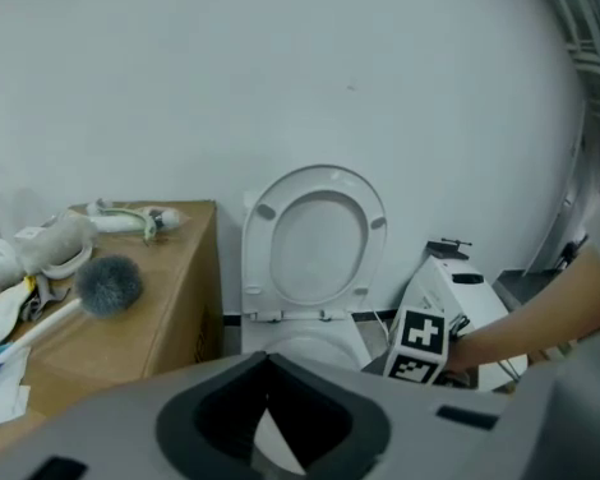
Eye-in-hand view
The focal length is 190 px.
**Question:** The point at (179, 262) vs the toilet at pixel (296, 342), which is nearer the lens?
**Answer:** The point at (179, 262)

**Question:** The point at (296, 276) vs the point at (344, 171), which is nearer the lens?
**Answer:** The point at (344, 171)

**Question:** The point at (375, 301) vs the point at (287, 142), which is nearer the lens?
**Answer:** The point at (287, 142)

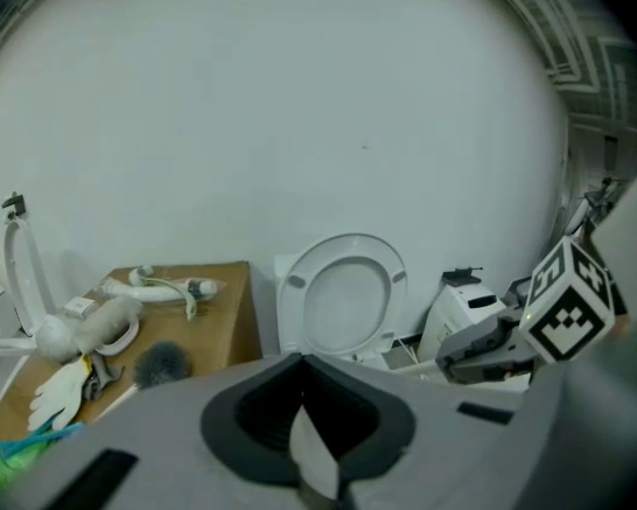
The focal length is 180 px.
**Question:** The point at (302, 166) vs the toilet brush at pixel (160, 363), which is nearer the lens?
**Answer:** The toilet brush at pixel (160, 363)

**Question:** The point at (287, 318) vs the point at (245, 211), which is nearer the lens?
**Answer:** The point at (287, 318)

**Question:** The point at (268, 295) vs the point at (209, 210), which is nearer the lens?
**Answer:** The point at (209, 210)

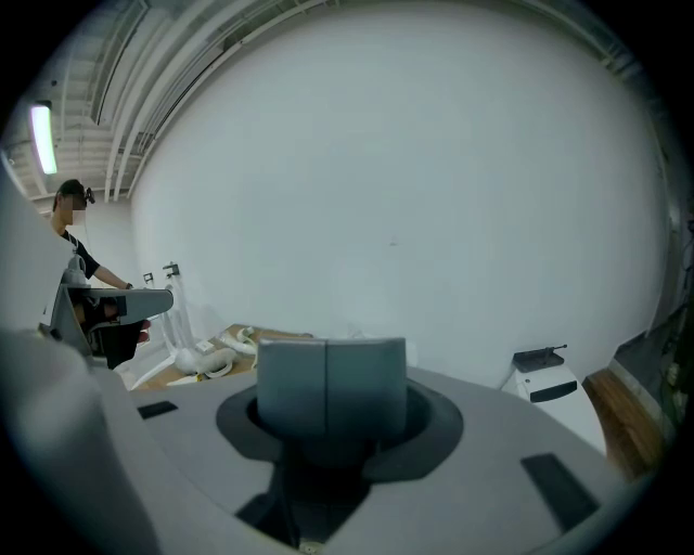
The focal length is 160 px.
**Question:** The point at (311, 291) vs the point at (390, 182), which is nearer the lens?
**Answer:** The point at (390, 182)

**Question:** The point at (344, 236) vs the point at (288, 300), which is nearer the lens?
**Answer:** The point at (344, 236)

